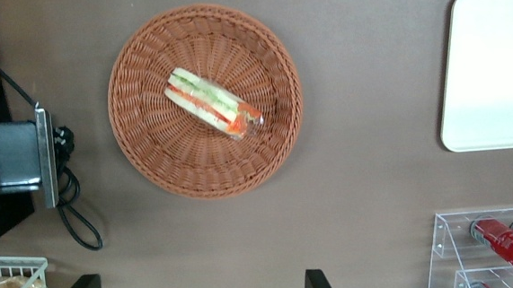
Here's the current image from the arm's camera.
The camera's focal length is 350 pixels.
(1) How much further along its pointing direction must the tool tip go to reach the level of the basket seen at [215, 41] in cm? Digits only.
Solution: 41.0
(2) To aim at the basket seen at [215, 41], where should the TCP go, across and up or down in cm? Digits only. Positive means right and up.
Solution: [-4.3, +16.9]
